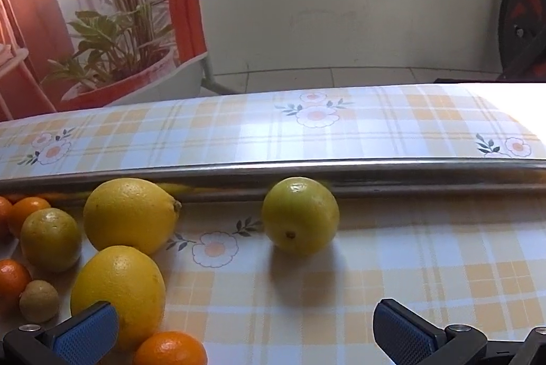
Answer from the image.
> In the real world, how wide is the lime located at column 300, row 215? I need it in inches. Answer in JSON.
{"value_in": 1.9}
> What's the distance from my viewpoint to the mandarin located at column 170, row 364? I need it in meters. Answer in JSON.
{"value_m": 0.183}
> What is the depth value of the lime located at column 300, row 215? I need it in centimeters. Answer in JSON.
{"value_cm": 22.6}
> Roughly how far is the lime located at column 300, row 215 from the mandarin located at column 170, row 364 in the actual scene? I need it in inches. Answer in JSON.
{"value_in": 4.3}
